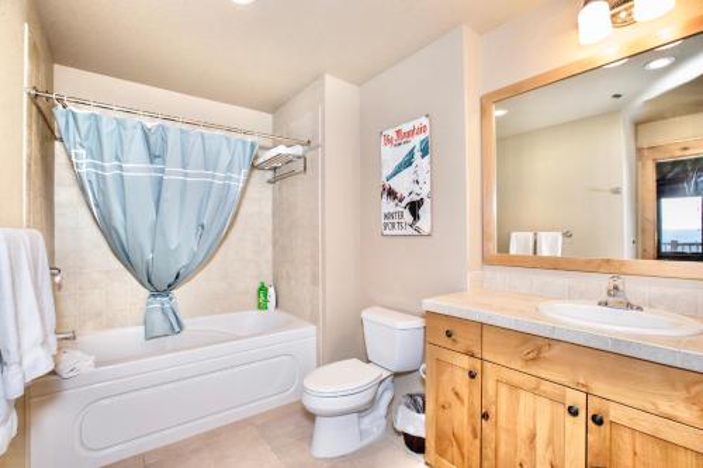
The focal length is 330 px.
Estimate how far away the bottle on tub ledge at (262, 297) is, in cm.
301.5
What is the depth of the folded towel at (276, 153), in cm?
259.6
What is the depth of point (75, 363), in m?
1.694
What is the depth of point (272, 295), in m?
3.011
